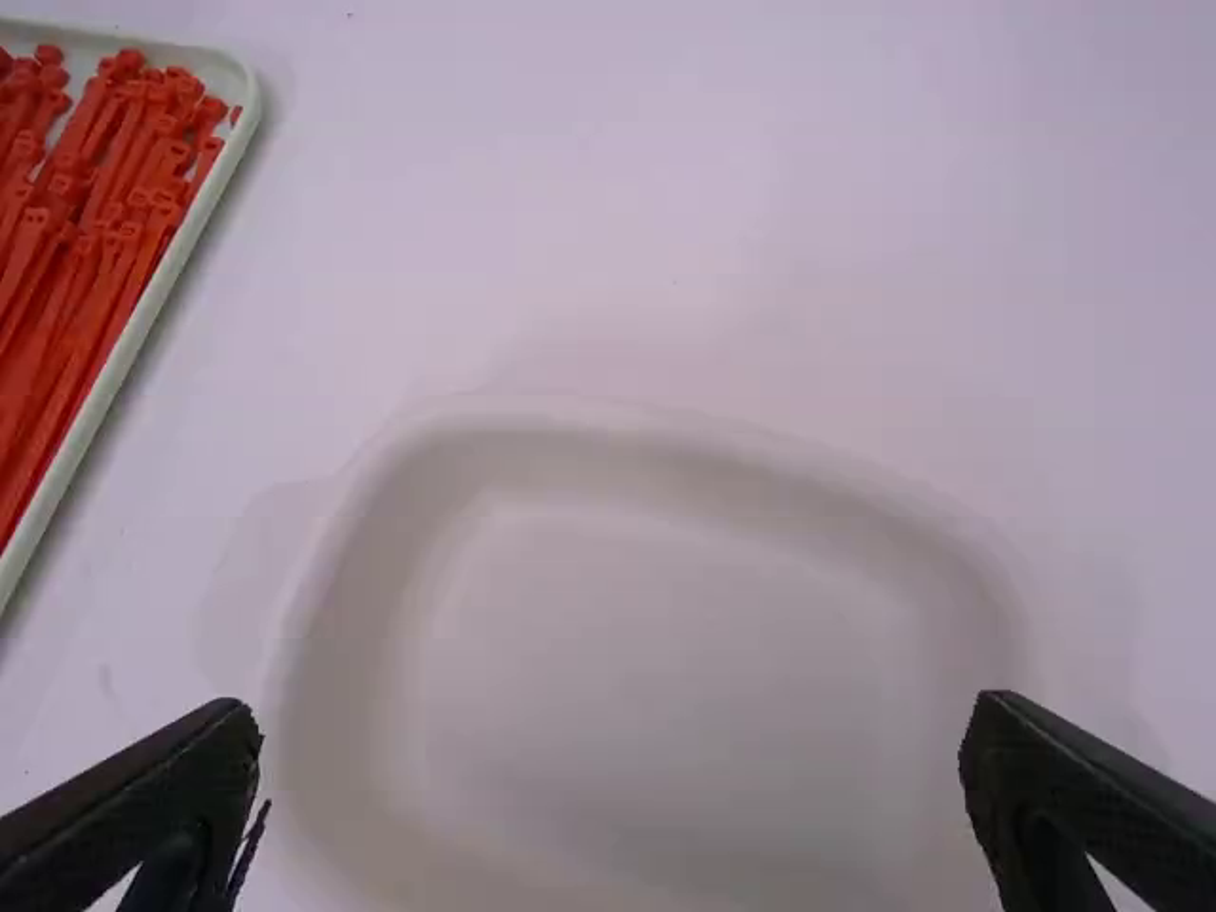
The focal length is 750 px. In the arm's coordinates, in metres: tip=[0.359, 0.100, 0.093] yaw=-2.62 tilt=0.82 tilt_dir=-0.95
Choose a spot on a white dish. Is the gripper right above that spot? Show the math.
White dish: pixel (646, 626)
Going straight down, the gripper lands at: (664, 744)
Gap right in the picture ≈ -0.004 m
Gap up in the picture ≈ 0.033 m
Picture right, in the arm's axes = (cos(yaw), sin(yaw)) = (cos(-2.62), sin(-2.62)) = (-0.867, -0.498)
Picture up, in the arm's axes = (-sin(yaw), cos(yaw)) = (0.498, -0.867)
Move = gap right * picture right + gap up * picture up = -0.004 * (-0.867, -0.498) + 0.033 * (0.498, -0.867) = (0.020, -0.027) m
New position = tip + move = (0.359, 0.100) + (0.020, -0.027) = (0.379, 0.073) m
Distance to move = sqrt(0.020^2 + (-0.027)^2) = 0.034 m
Lined up (within 0.02 m)? 0.034 >= 0.02, so no
